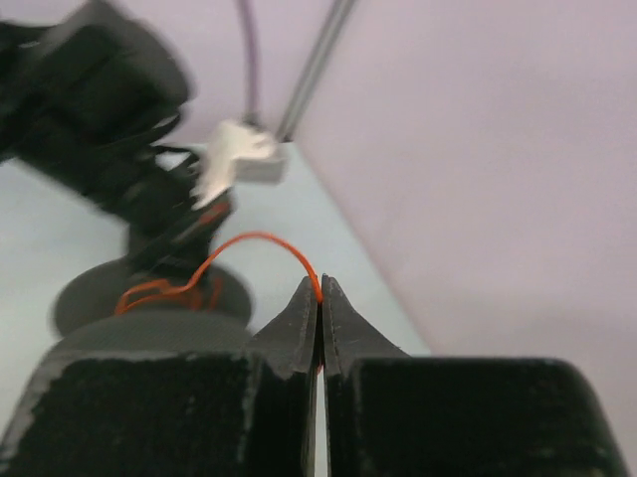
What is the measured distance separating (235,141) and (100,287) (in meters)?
0.183

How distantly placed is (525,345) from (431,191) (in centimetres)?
27.5

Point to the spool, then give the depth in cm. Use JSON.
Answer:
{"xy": [150, 299], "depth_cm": 33.6}

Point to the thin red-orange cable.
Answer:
[277,239]

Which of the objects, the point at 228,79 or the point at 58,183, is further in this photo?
the point at 228,79

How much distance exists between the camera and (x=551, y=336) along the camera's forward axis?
53.2cm

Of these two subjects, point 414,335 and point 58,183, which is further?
point 414,335

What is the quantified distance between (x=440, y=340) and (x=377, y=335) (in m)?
0.636

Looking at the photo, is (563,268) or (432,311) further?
(432,311)

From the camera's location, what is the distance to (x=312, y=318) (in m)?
0.100

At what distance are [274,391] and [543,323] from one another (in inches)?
23.37

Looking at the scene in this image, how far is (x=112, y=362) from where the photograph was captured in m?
0.035

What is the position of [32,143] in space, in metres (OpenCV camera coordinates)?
(-0.177, -0.060, 0.235)

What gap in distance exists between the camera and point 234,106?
804mm

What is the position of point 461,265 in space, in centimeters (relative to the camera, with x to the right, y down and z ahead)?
(22.2, 4.0, 62.5)

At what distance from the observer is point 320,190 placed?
2.744 ft

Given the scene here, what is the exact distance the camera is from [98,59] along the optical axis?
213 millimetres

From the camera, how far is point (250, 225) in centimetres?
69.0

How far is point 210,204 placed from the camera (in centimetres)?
29.9
